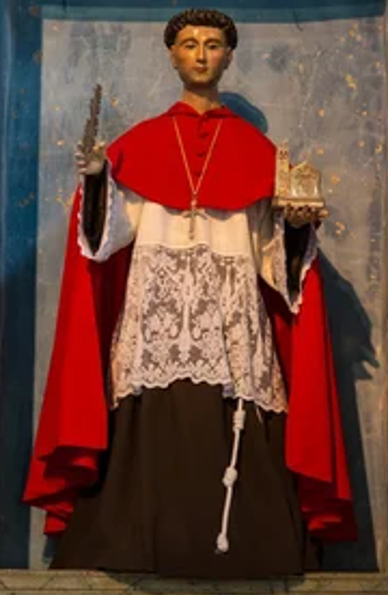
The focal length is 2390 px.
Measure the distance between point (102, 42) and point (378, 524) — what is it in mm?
1421

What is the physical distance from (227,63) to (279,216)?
41cm

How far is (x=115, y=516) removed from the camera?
17.9 feet

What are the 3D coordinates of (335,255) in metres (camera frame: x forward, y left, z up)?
(5.95, -0.35, 0.10)

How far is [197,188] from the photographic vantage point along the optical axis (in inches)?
223

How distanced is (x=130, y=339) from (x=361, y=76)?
991 mm

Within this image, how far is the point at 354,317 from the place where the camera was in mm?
5911

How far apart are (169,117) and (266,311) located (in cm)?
53

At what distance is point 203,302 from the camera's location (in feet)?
18.2

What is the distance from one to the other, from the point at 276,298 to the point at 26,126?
31.8 inches

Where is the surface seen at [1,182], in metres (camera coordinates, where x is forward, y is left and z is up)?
(5.87, 0.47, 0.28)

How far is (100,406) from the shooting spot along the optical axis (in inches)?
217

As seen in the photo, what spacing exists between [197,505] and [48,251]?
34.4 inches

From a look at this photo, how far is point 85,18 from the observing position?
20.0 ft

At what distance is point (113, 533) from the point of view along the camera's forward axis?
5403 millimetres

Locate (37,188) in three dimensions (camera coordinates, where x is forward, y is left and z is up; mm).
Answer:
(6005, 393, 274)

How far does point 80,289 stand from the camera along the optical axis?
5616 mm

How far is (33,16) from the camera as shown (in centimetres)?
609
